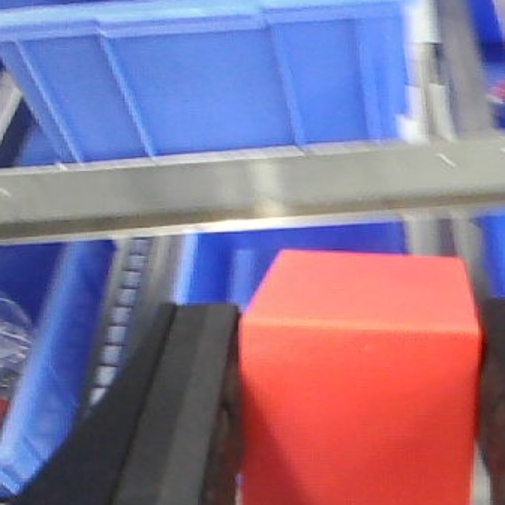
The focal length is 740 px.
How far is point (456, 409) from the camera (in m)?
0.106
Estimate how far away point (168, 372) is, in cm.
9.4
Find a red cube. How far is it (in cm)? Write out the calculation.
Location: (361, 342)
Edge pixels: (245, 392), (475, 392)
Apparent size = 475 - 245 = 230 px
True size ~ 3.2 cm
Depth = focal length * true size / apparent size = 740 * 3.2 / 230 = 10.3 cm
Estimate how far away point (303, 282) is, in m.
0.118
